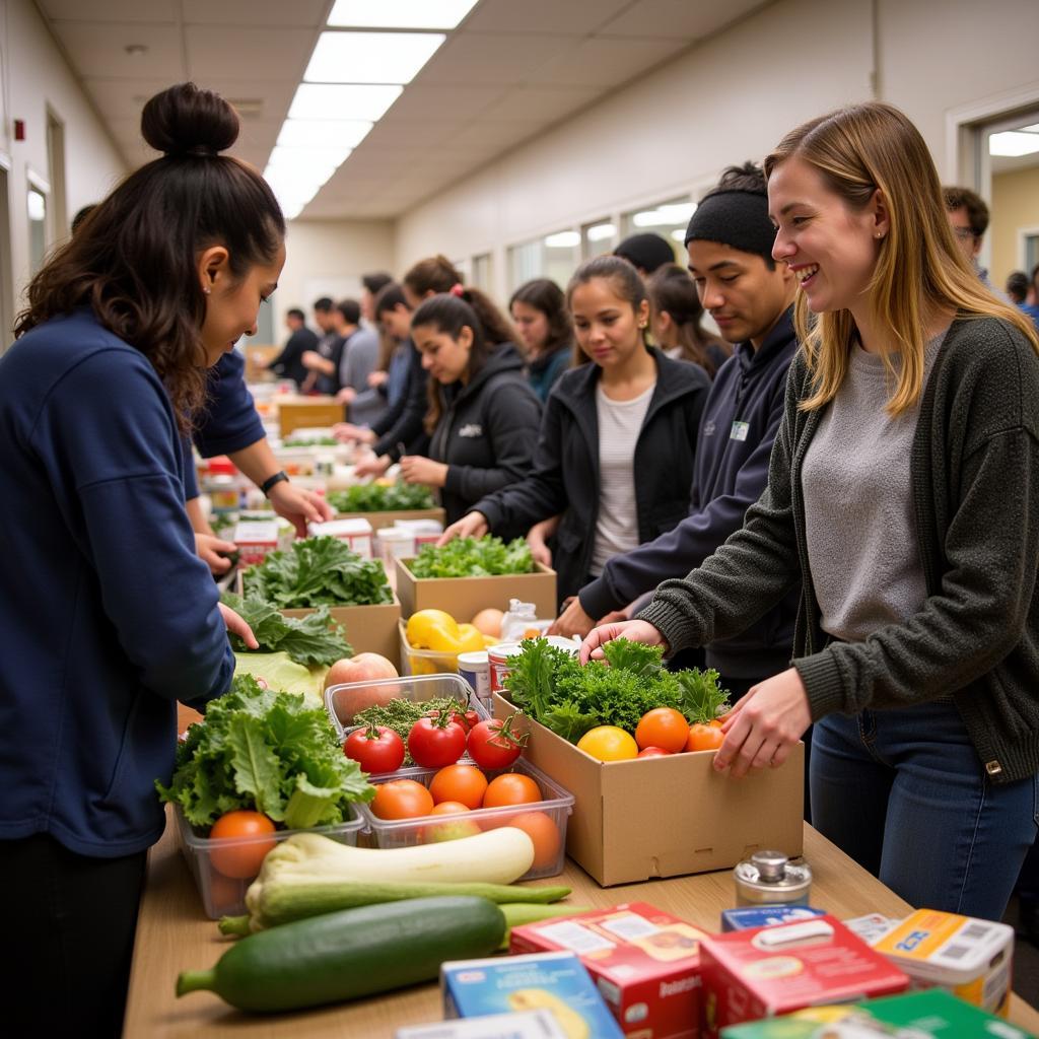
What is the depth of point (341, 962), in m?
1.224
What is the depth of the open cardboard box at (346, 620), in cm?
262.1
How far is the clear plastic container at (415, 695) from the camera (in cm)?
204.3
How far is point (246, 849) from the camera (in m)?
1.397
